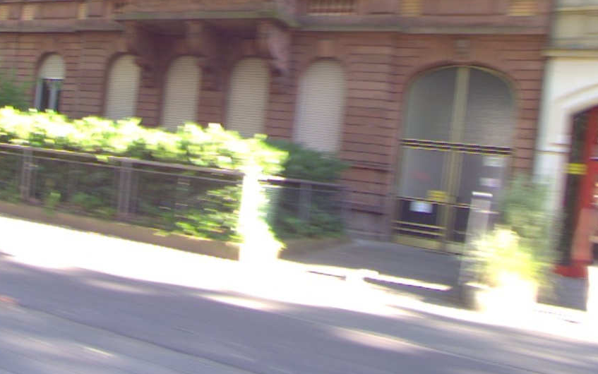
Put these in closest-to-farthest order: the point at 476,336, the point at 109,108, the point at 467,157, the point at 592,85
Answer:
the point at 476,336
the point at 592,85
the point at 467,157
the point at 109,108

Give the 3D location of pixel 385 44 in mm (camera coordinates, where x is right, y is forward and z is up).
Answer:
(1870, 15941, 3053)

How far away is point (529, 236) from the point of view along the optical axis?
10846 mm

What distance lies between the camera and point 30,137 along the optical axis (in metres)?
12.8

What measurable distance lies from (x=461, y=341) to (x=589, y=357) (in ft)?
4.10

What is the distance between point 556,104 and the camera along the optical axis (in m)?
14.8

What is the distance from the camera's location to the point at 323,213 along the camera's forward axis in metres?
14.5

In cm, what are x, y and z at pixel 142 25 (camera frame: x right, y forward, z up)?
(-398, 1724, 396)

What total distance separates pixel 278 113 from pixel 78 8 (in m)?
7.32

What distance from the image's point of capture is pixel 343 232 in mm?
14918

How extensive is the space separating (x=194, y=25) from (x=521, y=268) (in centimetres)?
987

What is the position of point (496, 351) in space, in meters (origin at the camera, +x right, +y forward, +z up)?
(1.87, 7.17, -1.52)

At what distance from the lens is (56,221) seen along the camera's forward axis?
1186cm

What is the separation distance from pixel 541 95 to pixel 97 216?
30.0 feet

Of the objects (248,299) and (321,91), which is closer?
(248,299)

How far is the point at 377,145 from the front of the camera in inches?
628

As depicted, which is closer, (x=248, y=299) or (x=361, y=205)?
(x=248, y=299)

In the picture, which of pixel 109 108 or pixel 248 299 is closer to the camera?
pixel 248 299

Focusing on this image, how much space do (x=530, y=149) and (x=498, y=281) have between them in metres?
6.09

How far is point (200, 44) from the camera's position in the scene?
16505 millimetres

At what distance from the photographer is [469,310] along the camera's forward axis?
9187mm

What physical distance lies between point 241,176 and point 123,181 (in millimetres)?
2487

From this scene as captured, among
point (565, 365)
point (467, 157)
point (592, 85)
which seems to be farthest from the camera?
point (467, 157)
